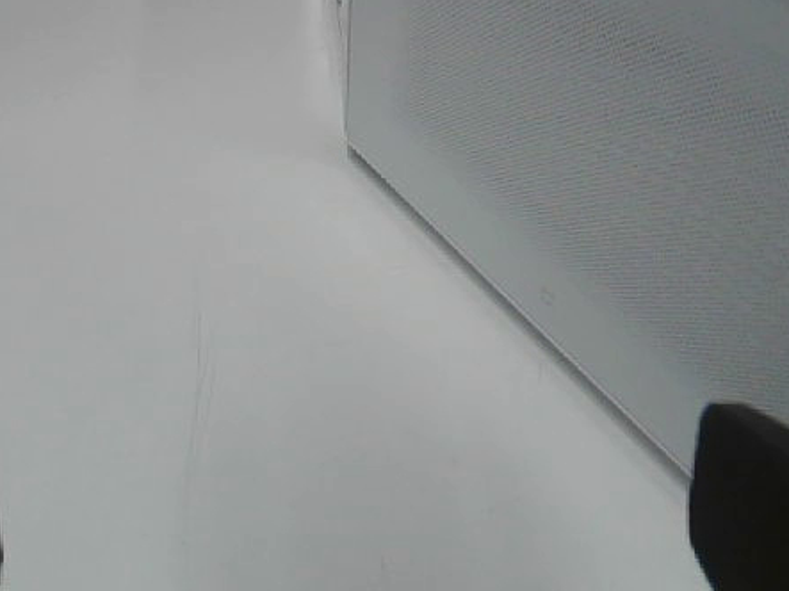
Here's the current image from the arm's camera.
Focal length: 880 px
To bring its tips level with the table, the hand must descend 253 millimetres.
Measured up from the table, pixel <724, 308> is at 106 millimetres.
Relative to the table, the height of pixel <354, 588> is 0 millimetres.
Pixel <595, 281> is 67 millimetres above the table.
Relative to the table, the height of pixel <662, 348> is 63 millimetres.
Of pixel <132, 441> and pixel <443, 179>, pixel <443, 179> is higher.
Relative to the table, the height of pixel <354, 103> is 45 millimetres.
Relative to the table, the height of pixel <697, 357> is 75 millimetres.
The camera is 364 millimetres above the table.
